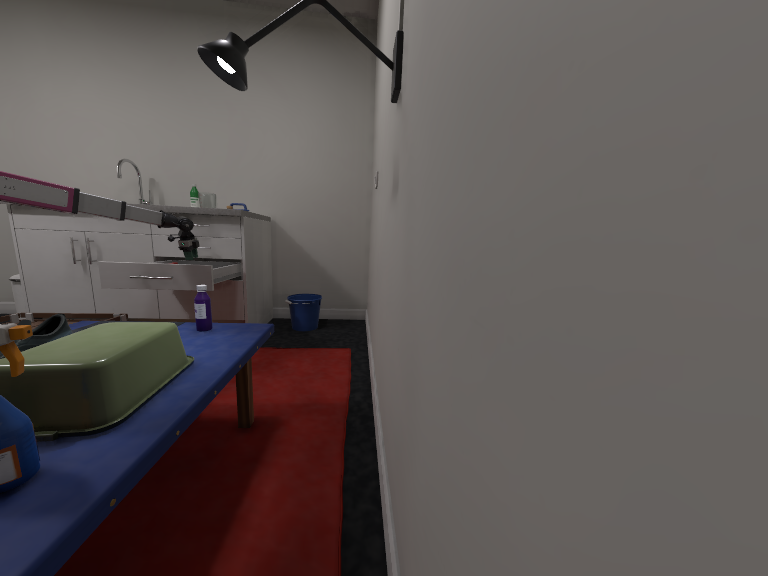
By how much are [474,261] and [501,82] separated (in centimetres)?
13.6

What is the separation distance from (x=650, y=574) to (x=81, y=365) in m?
0.73

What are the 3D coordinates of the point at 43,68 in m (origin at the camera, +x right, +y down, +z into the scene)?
(-2.560, -1.650, 2.054)

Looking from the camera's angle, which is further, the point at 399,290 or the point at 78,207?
the point at 78,207

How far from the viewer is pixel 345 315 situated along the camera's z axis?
8.487 ft

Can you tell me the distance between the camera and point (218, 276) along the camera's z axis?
162.1 cm

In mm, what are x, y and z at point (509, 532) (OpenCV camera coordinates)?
(82, 159, 177)

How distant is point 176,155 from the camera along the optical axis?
2.24 m

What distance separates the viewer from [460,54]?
0.29m

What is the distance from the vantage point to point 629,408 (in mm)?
103

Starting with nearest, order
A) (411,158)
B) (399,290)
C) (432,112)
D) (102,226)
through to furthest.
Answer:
(432,112)
(411,158)
(399,290)
(102,226)

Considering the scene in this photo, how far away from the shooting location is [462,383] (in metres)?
0.26

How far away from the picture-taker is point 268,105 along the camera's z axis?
2233mm

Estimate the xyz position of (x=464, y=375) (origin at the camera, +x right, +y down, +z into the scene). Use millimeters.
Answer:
(76, 82, 257)

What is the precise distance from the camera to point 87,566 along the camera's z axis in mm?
613

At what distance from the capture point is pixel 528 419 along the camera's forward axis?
6.36 inches

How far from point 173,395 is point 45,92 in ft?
10.19

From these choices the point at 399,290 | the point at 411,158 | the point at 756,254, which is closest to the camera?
the point at 756,254

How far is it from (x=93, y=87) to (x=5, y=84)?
606 mm

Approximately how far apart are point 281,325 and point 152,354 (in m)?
1.77

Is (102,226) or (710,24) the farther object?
(102,226)

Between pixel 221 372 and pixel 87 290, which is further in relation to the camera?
pixel 87 290

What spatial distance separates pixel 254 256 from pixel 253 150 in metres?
0.95
